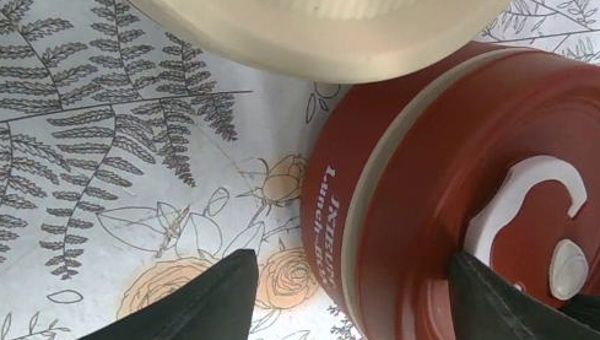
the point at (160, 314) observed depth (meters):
0.097
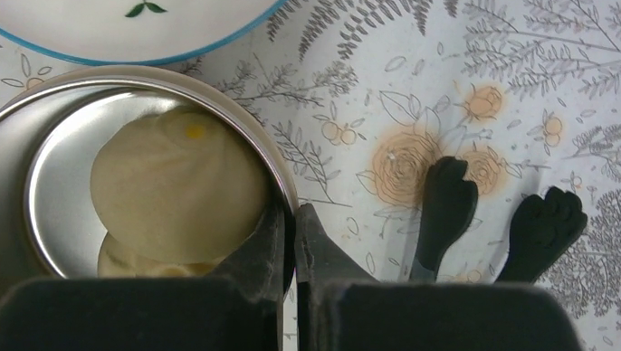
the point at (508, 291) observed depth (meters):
0.034
